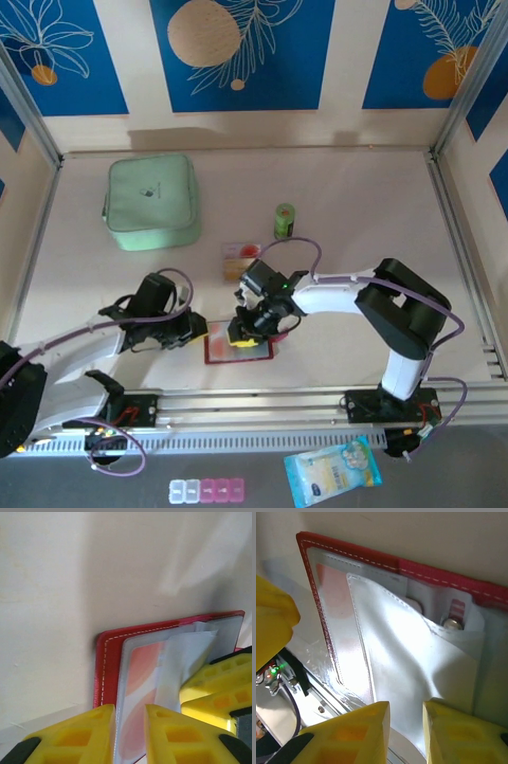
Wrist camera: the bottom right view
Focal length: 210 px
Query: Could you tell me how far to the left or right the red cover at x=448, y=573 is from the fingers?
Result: 11 millimeters right
